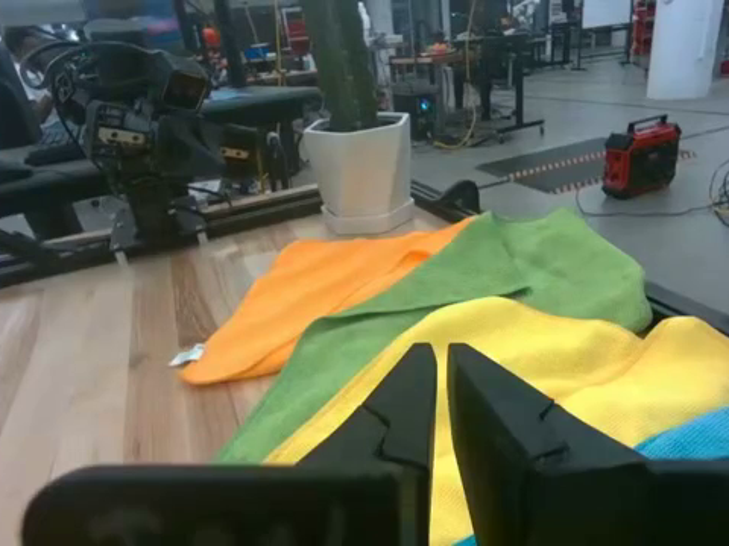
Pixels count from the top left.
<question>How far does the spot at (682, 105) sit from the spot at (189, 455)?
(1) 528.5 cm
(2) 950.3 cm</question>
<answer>1</answer>
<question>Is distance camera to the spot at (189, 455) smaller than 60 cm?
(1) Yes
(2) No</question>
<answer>1</answer>
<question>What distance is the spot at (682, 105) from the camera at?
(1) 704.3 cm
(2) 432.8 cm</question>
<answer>2</answer>
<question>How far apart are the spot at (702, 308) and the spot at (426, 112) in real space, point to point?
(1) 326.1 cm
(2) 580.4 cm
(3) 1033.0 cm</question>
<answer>1</answer>
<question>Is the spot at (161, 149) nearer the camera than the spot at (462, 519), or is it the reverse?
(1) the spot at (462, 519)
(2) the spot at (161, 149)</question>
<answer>1</answer>
